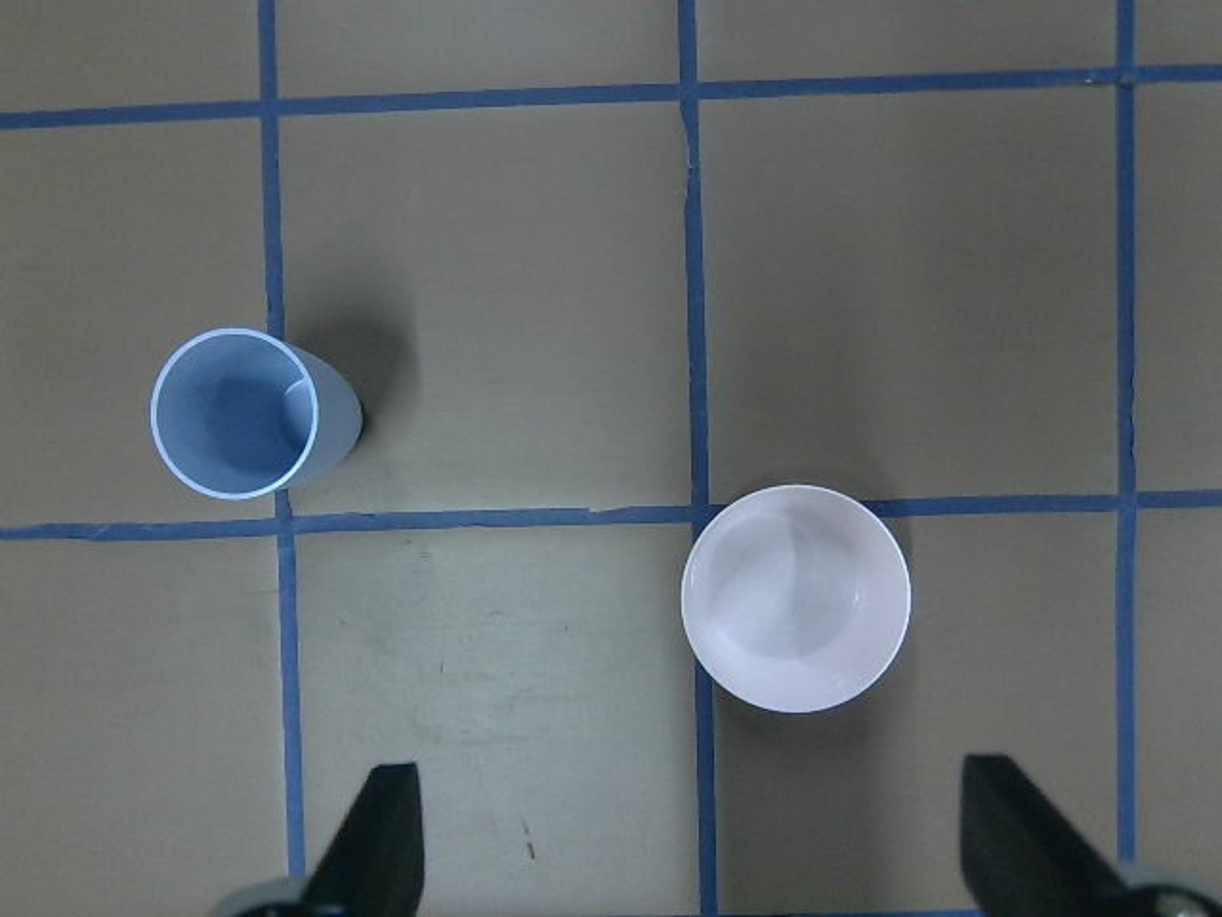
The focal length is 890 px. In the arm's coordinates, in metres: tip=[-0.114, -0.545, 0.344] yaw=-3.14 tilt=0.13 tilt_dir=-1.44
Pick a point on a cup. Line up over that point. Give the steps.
Cup: pixel (252, 419)
Where the gripper would land: (654, 572)
Offset right in the image ≈ -0.222 m
Offset up in the image ≈ 0.090 m
Image right, in the arm's axes = (cos(yaw), sin(yaw)) = (cos(-3.14), sin(-3.14)) = (-1.000, -0.002)
Image up, in the arm's axes = (-sin(yaw), cos(yaw)) = (0.002, -1.000)
Move = offset right × image right + offset up × image up = -0.222 × (-1.000, -0.002) + 0.090 × (0.002, -1.000) = (0.222, -0.090) m
New position = tip + move = (-0.114, -0.545) + (0.222, -0.090) = (0.108, -0.635) m
Distance to move = √(0.222² + (-0.090)²) = 0.240 m
Lined up to begin with (within 0.02 m)? 0.240 ≥ 0.02, so no
